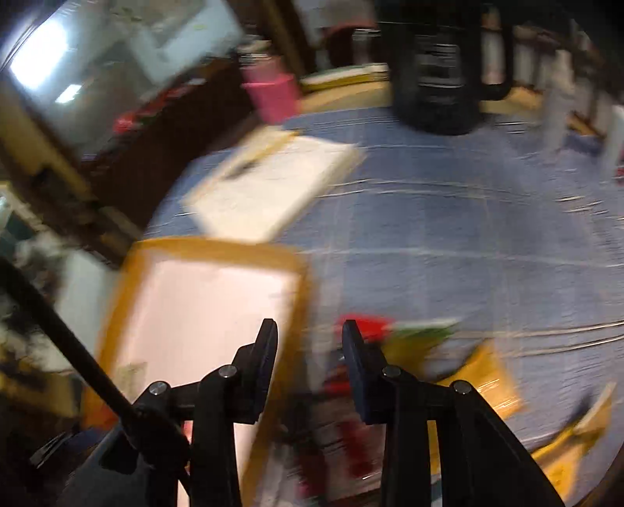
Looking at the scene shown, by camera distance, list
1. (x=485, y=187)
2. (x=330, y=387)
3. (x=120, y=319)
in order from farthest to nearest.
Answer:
(x=120, y=319), (x=485, y=187), (x=330, y=387)

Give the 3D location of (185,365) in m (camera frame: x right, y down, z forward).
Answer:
(-0.114, 0.093, 0.186)

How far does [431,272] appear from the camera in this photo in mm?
171

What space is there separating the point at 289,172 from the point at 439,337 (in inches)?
9.11

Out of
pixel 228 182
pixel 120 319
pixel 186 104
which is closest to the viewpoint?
pixel 120 319

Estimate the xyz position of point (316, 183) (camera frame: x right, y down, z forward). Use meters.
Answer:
(0.007, -0.082, 0.237)

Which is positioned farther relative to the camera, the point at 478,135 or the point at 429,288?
the point at 478,135

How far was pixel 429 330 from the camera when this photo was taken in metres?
0.14

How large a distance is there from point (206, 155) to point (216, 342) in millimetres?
447

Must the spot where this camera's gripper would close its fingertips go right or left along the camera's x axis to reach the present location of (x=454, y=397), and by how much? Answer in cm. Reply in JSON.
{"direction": "right", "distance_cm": 4.6}

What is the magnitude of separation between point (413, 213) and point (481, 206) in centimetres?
7.4

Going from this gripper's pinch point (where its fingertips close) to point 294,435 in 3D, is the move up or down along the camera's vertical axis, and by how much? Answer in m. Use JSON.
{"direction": "down", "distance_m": 0.085}

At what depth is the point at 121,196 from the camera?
2.686ft

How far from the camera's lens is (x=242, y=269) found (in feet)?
0.71

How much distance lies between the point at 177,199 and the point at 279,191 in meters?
0.27

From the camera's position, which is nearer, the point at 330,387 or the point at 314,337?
the point at 330,387

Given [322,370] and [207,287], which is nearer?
[322,370]

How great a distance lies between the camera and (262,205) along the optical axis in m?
0.25

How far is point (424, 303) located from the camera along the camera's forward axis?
0.16 metres

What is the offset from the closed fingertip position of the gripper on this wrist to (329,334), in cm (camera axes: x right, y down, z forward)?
(1.4, 1.5, 4.2)

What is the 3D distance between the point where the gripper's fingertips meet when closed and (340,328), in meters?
0.05

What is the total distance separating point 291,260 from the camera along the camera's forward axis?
175mm

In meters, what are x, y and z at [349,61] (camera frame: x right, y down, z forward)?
(0.251, -1.268, 1.089)

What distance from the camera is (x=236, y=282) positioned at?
0.21 metres

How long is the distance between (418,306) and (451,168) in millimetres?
166

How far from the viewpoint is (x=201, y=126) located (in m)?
0.95

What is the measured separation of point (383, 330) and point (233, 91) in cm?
130.8
